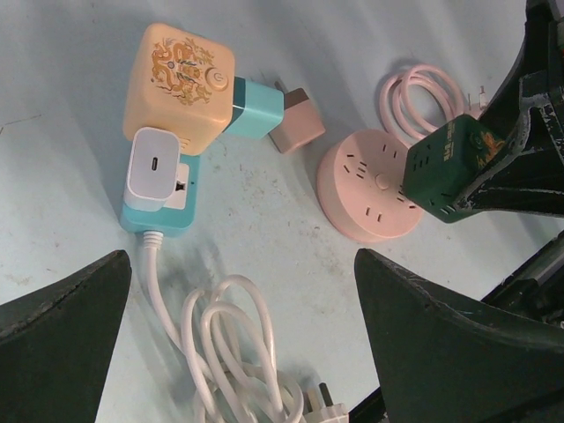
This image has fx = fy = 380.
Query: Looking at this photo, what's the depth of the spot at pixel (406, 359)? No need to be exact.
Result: approximately 4 in
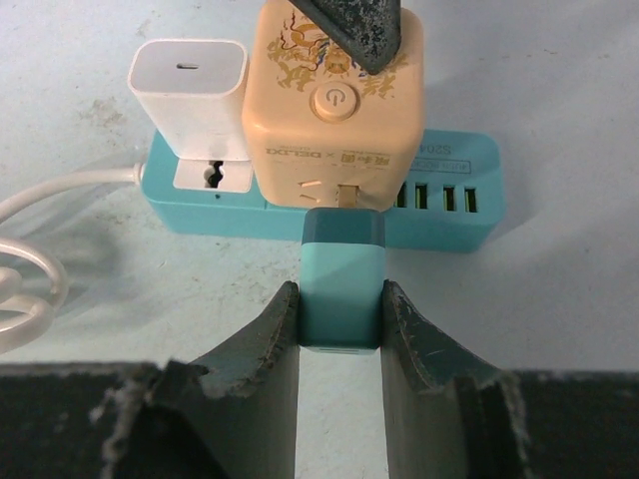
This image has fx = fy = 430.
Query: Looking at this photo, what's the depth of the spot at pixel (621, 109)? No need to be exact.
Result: approximately 9 in
